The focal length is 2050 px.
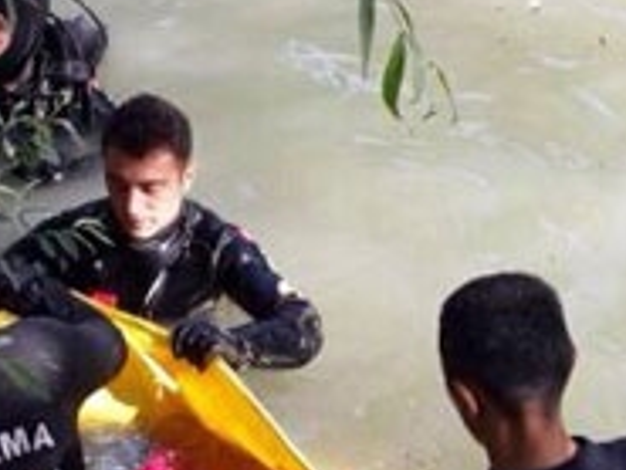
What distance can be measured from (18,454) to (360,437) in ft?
5.78

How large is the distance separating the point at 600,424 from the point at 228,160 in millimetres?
1751

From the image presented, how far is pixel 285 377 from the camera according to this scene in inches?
218

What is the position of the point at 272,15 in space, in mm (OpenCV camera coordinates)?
(-148, -794, 7458)

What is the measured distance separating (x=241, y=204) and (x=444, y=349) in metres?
2.99

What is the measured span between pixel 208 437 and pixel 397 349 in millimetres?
1133

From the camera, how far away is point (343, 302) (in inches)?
232

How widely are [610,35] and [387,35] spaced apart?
2.84 feet

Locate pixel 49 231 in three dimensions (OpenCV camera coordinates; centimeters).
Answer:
(-58, -1, 452)

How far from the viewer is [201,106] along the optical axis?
6.89 meters

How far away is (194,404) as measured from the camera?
4.66m

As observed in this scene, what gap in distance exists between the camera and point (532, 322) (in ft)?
11.0

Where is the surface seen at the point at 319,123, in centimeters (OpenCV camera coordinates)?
(2, -36, 673)

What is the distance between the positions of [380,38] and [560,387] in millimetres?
4285

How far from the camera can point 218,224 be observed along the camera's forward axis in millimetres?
5153

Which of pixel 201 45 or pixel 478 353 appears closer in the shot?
pixel 478 353

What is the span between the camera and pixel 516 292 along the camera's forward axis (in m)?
3.43

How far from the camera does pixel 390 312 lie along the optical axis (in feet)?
19.1

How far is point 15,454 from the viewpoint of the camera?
12.2ft
